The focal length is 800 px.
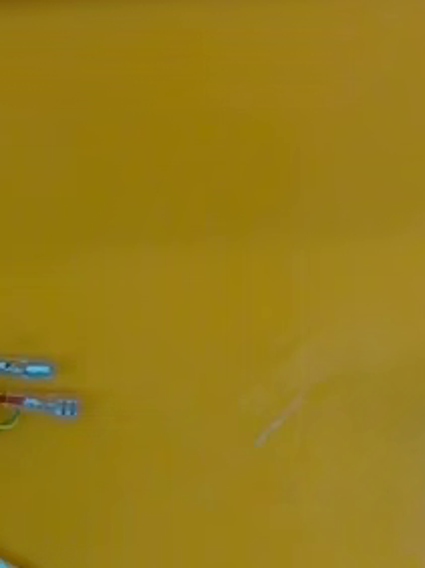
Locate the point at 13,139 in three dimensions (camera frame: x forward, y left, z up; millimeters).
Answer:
(207, 53, 38)

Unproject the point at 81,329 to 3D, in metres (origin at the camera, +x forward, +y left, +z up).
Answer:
(0.227, 0.038, -0.013)

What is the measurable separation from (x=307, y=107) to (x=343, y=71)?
13 millimetres

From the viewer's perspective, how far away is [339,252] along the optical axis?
0.22m

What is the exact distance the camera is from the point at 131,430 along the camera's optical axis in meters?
0.24

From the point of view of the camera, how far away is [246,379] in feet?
0.77

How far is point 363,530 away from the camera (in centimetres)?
25.6

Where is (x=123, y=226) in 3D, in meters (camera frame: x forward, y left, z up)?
(0.217, 0.024, 0.016)

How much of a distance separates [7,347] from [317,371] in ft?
0.30

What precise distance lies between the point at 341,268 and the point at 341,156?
0.104 ft

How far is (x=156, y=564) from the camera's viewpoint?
257mm

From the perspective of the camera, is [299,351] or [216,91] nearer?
[216,91]

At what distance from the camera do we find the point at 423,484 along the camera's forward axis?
25.1 cm

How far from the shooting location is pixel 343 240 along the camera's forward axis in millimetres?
222

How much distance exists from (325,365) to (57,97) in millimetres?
107

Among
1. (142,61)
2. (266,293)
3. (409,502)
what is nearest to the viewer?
(142,61)

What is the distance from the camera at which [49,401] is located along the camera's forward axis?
0.23 meters

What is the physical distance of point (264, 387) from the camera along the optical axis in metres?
0.24

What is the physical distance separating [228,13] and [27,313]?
0.325 feet

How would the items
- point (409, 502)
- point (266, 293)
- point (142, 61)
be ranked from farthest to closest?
1. point (409, 502)
2. point (266, 293)
3. point (142, 61)

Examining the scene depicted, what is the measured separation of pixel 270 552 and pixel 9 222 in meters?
0.13

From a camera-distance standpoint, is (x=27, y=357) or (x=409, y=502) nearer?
(x=27, y=357)
